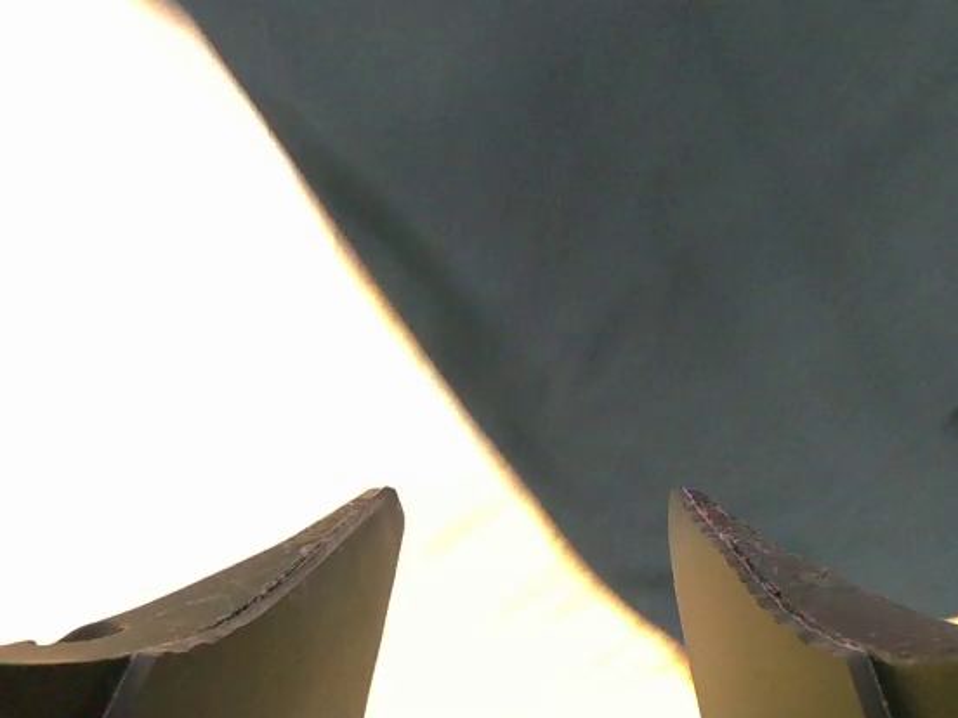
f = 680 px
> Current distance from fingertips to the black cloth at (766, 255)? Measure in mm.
112 mm.
